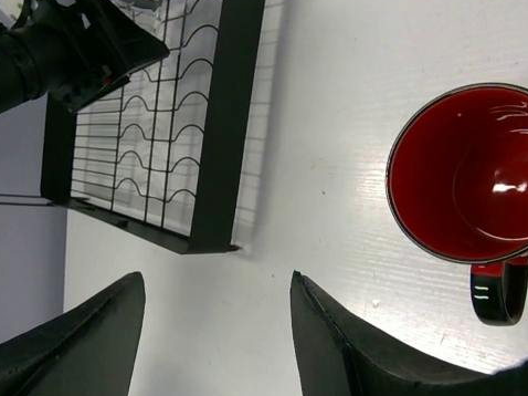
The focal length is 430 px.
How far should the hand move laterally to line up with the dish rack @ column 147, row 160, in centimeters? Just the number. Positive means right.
-10.3
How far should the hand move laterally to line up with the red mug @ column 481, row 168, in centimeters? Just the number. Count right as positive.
+16.5
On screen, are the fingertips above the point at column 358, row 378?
yes
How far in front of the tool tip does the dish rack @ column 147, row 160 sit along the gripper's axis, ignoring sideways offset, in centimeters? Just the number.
33.4
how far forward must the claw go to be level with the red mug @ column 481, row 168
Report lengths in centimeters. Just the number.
12.7
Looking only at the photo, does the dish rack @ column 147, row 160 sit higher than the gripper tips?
yes
